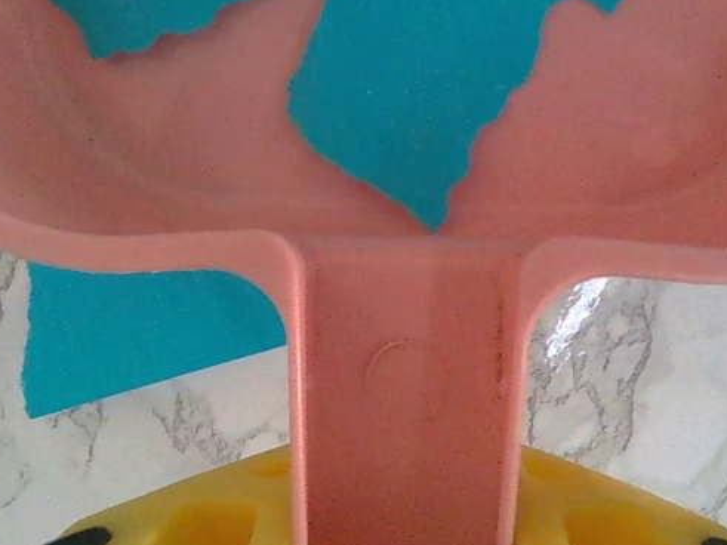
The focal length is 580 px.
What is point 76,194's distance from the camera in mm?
88

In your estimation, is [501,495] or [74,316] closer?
[501,495]

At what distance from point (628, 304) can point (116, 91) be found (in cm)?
11.0

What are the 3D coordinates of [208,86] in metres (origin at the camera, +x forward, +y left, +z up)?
(0.104, 0.027, 0.033)

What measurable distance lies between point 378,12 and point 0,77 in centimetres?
6.0

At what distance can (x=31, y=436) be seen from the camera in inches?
5.85

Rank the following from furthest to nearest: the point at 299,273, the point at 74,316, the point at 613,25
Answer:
the point at 74,316 > the point at 613,25 > the point at 299,273

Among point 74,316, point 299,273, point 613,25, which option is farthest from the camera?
point 74,316

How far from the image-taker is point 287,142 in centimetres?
10.5

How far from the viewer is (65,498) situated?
0.512 ft

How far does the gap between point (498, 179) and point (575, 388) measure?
0.059 m

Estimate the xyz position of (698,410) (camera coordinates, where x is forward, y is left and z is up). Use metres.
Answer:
(0.133, -0.081, -0.033)

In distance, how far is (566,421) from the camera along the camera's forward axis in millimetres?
136

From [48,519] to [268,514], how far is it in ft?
0.410

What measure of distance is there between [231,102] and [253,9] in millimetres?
16

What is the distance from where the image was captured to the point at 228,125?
0.105 metres

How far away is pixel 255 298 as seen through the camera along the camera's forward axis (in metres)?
0.127

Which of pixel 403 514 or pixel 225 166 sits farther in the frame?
pixel 225 166

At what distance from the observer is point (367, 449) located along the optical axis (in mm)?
59

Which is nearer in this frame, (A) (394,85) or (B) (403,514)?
(B) (403,514)

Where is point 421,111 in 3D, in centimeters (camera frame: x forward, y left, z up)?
(10.3, -1.0, 2.8)

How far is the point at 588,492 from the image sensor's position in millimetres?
68
